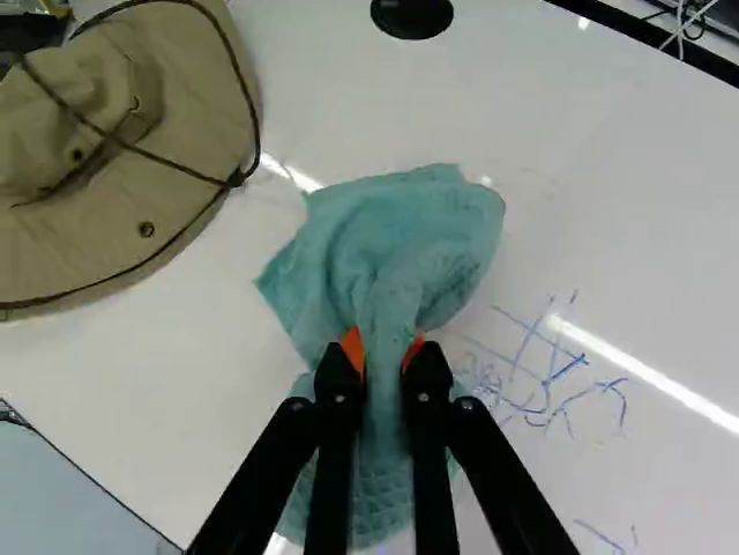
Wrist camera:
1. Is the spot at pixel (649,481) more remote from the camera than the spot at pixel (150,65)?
Nope
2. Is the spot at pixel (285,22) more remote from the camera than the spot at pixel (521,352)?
Yep
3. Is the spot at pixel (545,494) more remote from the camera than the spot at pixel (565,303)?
Nope
